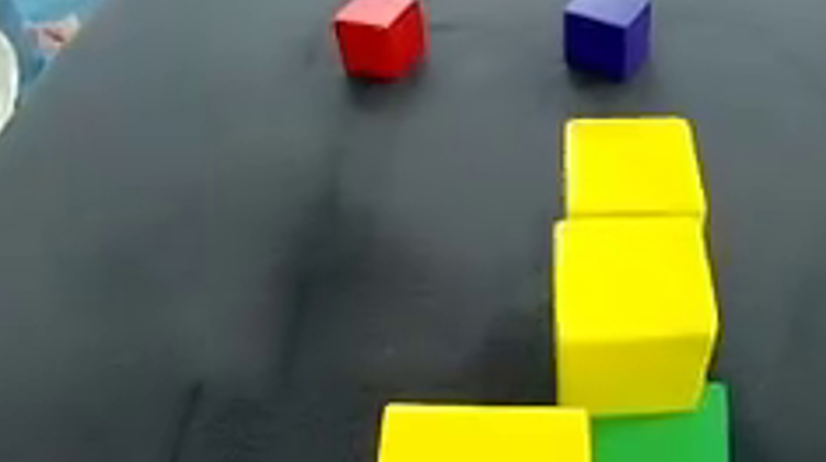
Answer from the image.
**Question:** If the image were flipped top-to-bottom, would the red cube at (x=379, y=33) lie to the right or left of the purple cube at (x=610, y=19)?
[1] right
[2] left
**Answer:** 2

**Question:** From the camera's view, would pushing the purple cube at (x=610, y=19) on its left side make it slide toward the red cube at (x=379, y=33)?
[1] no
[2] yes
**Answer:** 1

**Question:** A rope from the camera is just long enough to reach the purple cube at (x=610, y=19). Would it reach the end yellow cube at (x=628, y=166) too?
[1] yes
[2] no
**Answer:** 1

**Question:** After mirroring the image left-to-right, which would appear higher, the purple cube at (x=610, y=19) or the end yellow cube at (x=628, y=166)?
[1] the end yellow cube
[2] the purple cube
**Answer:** 2

